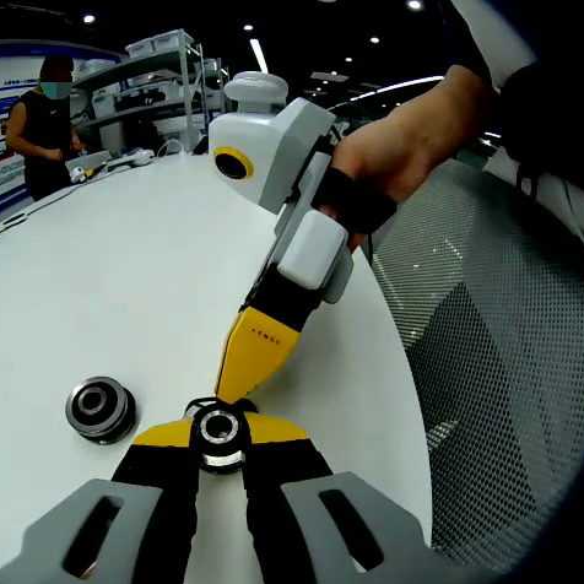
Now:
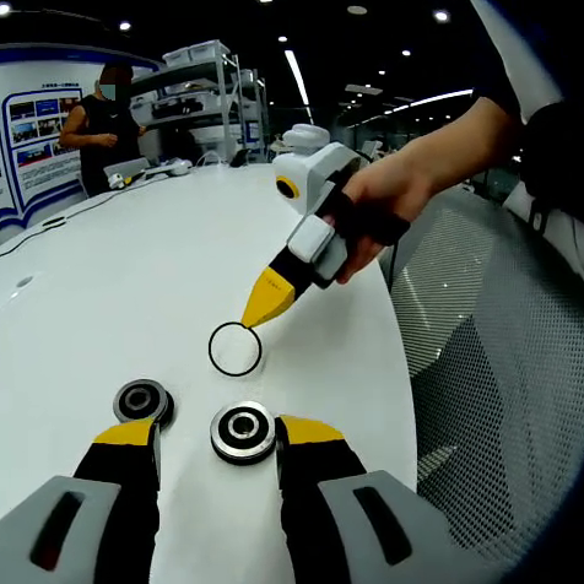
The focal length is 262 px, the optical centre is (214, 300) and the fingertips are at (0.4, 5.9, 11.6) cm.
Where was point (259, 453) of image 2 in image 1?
[239, 459]
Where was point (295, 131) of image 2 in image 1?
[243, 80]
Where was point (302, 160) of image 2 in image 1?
[262, 121]
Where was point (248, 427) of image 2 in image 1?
[224, 430]
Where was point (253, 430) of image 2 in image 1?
[230, 433]
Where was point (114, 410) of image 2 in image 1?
[67, 415]
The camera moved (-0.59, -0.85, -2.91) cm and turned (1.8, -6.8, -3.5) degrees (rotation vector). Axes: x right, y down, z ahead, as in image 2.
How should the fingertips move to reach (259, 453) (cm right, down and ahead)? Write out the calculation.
Match in image 1: (239, 459)
Lens distortion: large, but it has little effect on this depth
Without the rotation = (239, 459) rotated by (-1.8, 6.8, 3.5) degrees = (261, 476)
Shift in y = 476 - 453 = 23 px
Pixels from centre = 476 - 300 = 176 px
Depth = (focal length × move down - pixels from centre × move ahead) / shift = (262 × (-0.85) - 176 × (-2.91)) / 23 = (-222.7 - (-512.16)) / 23 = 289.46 / 23 = 12.6 cm
Right of the camera ≈ 2.5 cm
Down from the camera ≈ 8.5 cm
From the fingertips = (right, down, depth) - fingertips = (2.5, 8.5, 12.6) - (0.4, 5.9, 11.6) = (2.1, 2.6, 1.0) cm
Between the fingers? no
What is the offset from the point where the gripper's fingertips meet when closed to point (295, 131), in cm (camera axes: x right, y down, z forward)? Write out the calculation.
Match in image 1: (243, 80)
Lens distortion: too large to triangulate
Depth by eye ≈ 19.2 cm
Right of the camera ≈ 7.2 cm
Down from the camera ≈ -15.2 cm
From the fingertips = (right, down, depth) - fingertips = (7.2, -15.2, 19.2) - (0.4, 5.9, 11.6) = (6.8, -21.1, 7.6) cm
Between the fingers? no
